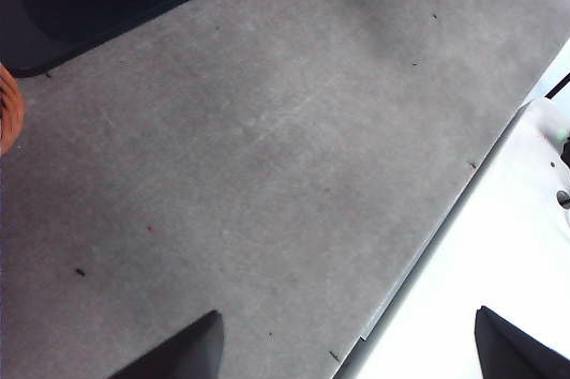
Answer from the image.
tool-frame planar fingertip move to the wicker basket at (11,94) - left: 15.6 cm, then up: 4.0 cm
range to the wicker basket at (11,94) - 22.3 cm
